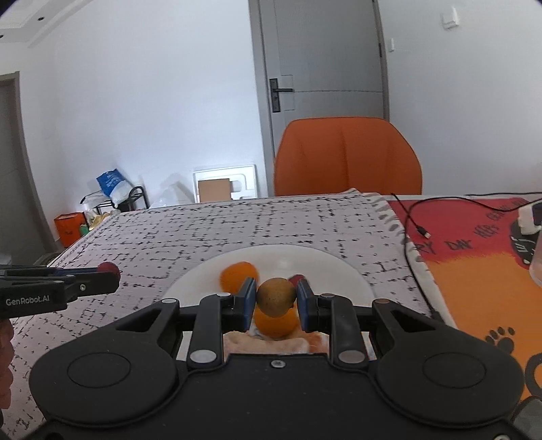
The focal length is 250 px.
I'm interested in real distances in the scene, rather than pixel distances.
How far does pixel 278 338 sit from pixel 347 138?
0.710 metres

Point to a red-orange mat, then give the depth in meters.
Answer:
(481,271), 0.263 meters

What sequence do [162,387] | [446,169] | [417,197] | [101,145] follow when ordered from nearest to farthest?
[162,387], [417,197], [446,169], [101,145]

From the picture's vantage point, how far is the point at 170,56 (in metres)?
1.387

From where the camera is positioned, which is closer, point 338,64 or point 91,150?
point 338,64

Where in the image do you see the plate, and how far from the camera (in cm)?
(339, 271), 25.2 cm

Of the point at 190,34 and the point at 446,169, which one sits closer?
the point at 446,169

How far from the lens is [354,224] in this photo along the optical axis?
406mm

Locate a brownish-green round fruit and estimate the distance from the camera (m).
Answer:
[275,297], 0.119 m

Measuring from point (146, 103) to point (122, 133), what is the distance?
328 millimetres

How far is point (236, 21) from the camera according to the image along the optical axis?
1.276m

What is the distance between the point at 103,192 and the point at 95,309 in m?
1.952

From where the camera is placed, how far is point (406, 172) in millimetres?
704

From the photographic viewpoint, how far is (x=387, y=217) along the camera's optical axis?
401 millimetres

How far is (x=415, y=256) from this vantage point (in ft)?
0.955

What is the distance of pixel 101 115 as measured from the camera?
1.561 m

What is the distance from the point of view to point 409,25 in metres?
0.893

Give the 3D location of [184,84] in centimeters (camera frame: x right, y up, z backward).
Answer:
(-65.3, 97.3, -148.8)

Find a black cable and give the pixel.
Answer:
[412,223]

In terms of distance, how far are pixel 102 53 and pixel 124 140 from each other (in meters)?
0.825

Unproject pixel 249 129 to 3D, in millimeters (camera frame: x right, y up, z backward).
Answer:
(-195, 640, -1624)
